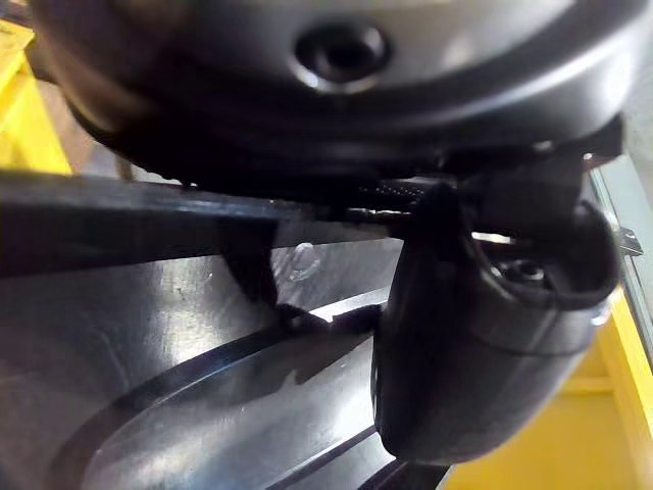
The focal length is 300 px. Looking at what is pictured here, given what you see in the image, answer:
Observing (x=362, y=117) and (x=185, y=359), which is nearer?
(x=362, y=117)

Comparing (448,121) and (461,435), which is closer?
(448,121)

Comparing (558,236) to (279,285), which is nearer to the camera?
(558,236)

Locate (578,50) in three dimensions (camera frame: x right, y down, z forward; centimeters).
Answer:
(3.1, -2.7, 3.9)

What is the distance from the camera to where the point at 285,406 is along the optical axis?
4.05 inches

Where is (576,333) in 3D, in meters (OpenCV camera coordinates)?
(0.040, 0.012, 0.051)

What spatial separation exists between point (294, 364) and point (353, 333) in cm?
2.1

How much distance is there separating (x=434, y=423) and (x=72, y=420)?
80 millimetres

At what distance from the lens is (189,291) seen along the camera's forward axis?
0.07 m

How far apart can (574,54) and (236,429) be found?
0.377ft

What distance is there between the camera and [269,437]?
0.10 meters

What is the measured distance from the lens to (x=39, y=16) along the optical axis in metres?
0.04

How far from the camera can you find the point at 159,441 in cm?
8.1

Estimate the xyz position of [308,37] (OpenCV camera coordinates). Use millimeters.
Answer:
(-4, -31, 42)

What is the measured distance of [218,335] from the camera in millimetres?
76

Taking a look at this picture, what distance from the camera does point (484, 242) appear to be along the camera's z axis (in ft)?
0.18

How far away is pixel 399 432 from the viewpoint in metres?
0.08

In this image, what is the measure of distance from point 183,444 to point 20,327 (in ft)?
0.17

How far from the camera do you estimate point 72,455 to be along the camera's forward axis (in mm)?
69
